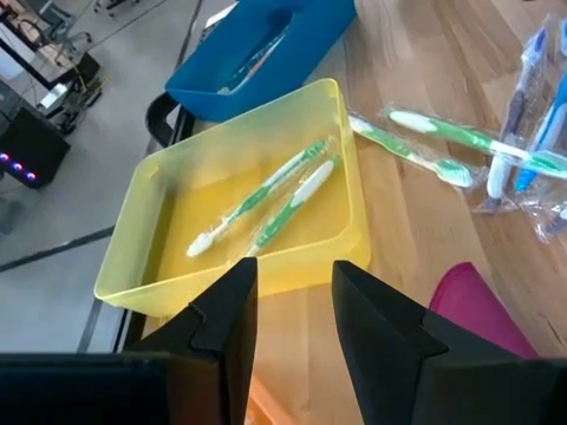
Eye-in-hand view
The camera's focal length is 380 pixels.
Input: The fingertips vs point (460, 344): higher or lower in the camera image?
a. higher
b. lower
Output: a. higher
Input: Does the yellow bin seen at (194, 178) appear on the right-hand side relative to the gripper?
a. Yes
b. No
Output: b. No
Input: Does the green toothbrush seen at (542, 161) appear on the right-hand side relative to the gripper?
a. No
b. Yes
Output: b. Yes
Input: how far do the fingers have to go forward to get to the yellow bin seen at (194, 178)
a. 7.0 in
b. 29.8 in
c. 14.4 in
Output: c. 14.4 in
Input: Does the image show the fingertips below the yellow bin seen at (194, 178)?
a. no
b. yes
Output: b. yes
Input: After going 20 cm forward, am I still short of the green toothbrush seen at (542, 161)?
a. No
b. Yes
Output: a. No
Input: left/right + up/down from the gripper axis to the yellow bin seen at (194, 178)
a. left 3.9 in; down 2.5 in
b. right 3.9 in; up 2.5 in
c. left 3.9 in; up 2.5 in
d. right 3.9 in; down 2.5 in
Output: a. left 3.9 in; down 2.5 in
